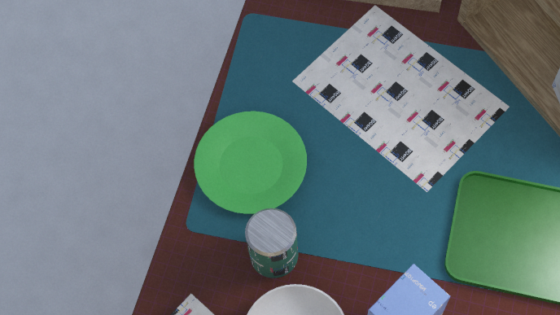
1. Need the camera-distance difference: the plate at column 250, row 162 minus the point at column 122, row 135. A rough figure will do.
About -3 ft.
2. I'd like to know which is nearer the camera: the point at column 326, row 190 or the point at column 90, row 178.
The point at column 326, row 190.
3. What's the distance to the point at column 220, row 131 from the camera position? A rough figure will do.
About 5 ft.
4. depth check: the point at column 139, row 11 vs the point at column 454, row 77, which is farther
The point at column 139, row 11.
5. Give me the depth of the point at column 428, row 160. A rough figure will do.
About 5 ft.
